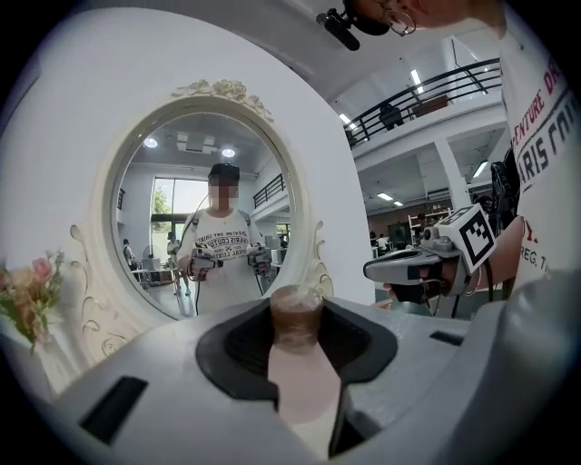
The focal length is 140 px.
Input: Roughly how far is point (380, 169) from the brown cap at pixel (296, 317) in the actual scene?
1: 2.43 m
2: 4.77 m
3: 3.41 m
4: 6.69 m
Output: 3
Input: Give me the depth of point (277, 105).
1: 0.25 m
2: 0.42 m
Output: 2
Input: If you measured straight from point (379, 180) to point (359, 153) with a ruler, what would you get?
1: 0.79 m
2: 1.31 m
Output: 2
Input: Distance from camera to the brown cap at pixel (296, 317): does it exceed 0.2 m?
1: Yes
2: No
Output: 2
